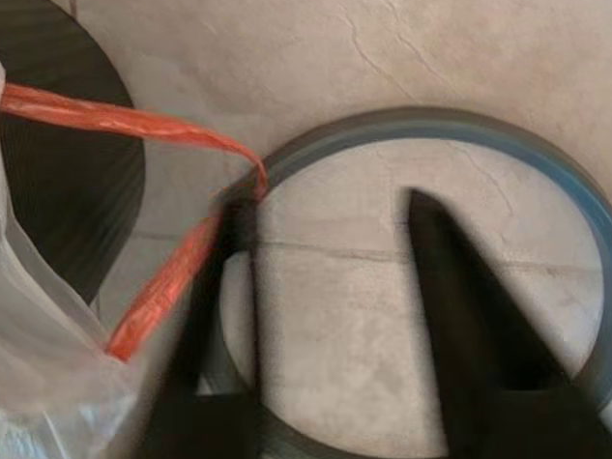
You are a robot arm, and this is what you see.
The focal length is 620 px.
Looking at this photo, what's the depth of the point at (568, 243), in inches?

13.9 in.

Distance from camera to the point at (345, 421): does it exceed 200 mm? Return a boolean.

True

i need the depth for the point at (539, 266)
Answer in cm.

36.0 cm.

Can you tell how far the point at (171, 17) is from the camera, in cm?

31.7 cm.

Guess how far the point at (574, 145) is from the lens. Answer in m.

0.328 m.

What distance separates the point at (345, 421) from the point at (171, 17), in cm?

27.4 cm.

